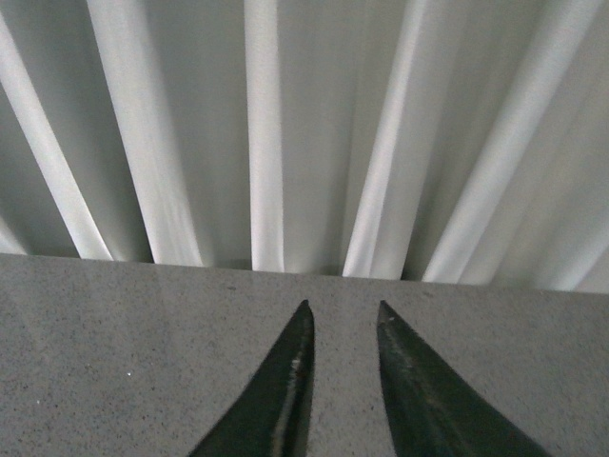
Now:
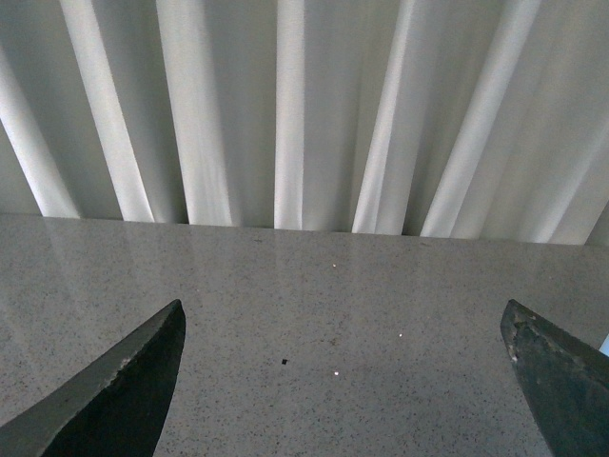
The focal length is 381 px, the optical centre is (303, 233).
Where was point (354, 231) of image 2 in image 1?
[345, 275]
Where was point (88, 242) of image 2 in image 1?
[30, 289]
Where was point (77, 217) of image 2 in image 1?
[23, 253]
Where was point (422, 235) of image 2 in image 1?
[425, 280]
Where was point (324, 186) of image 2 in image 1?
[310, 225]
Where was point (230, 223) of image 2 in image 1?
[200, 263]
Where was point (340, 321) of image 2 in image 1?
[321, 412]
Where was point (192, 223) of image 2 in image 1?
[157, 262]
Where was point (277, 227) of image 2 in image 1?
[255, 268]
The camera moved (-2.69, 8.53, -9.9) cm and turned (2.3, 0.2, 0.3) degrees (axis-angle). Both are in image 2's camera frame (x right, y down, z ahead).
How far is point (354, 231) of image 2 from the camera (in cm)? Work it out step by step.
Match in image 1: (345, 275)
Lens distortion: small
Without the rotation = (345, 275) rotated by (-2.3, -0.2, -0.3) degrees = (344, 290)
Disparity in y = 290 - 231 = 59 px
Pixels from centre = 290 - 233 = 57 px
Depth = (focal length · move down - pixels from centre · move ahead) / disparity = (381 · 8.53 - 57 · (-9.9)) / 59 = (3249.93 - (-564.3)) / 59 = 3814.23 / 59 = 64.6 cm
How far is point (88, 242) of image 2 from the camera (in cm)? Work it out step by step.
Match in image 1: (30, 289)
Lens distortion: small
Without the rotation = (30, 289) rotated by (-2.3, -0.2, -0.3) degrees = (26, 306)
Disparity in y = 306 - 242 = 64 px
Pixels from centre = 306 - 233 = 73 px
Depth = (focal length · move down - pixels from centre · move ahead) / disparity = (381 · 8.53 - 73 · (-9.9)) / 64 = (3249.93 - (-722.7)) / 64 = 3972.63 / 64 = 62.1 cm
